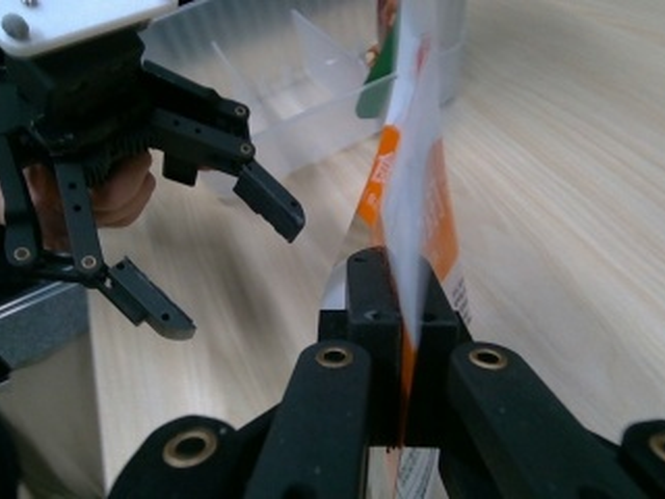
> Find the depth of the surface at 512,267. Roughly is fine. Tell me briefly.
About 26 cm from the camera.
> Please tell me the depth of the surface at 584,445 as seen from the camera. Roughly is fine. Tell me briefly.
It's about 5 cm away.
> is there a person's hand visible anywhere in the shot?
Yes, partly visible.
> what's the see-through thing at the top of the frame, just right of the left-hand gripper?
It's a clear plastic bin with dividers.
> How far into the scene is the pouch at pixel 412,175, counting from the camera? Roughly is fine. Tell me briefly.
Estimated at 9 cm.
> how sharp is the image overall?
A bit soft and grainy.
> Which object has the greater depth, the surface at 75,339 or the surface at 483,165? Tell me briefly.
That would be the surface at 75,339.
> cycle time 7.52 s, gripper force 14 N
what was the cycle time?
The cycle time was 7.52 s.
